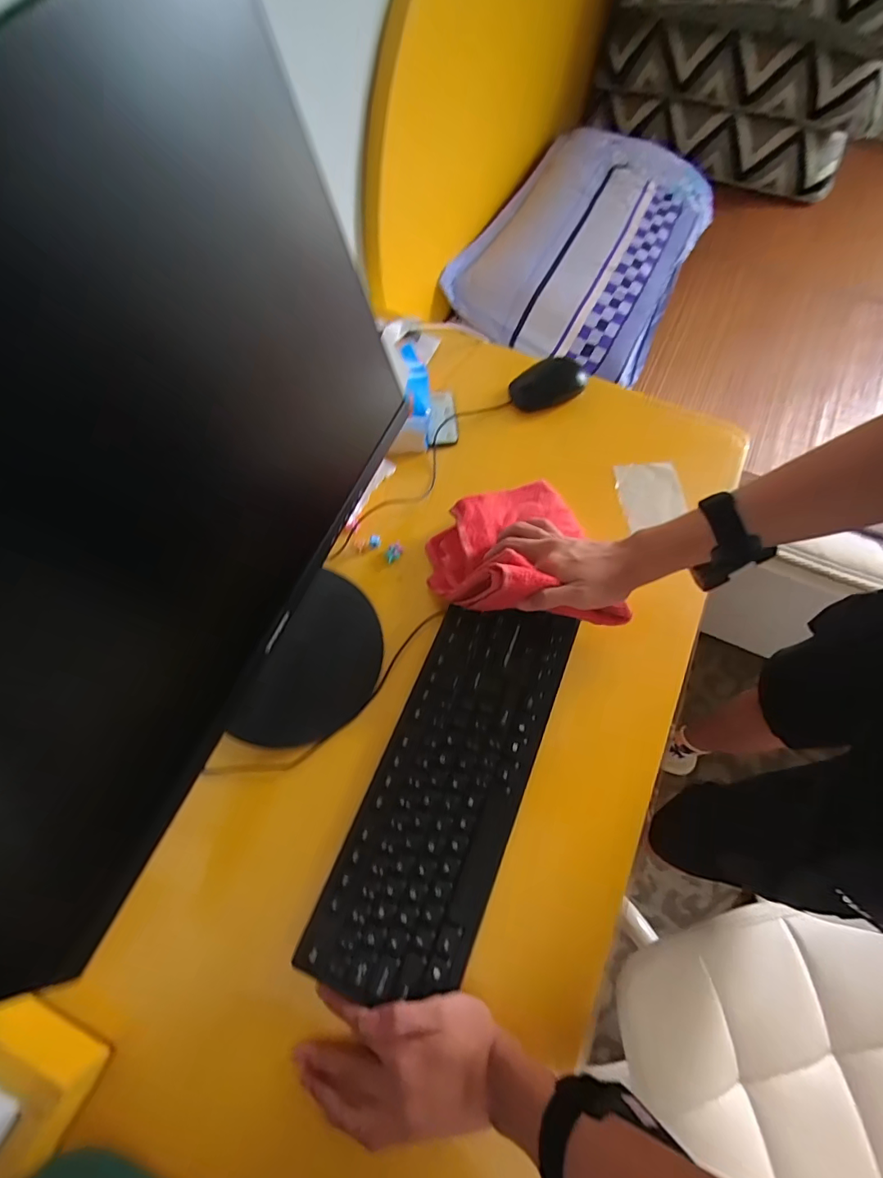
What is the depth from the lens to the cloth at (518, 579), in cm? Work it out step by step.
Opposite edges: (428, 583), (629, 607)
Physical size across the line of sight ≈ 20.8 cm
Size in the image = √((629 − 428)² + (607 − 583)²) = 202 px
Focal length ≈ 460 px
Distance = focal length × physical size ÷ size in the image = 460 × 20.8 ÷ 202 = 47.4 cm
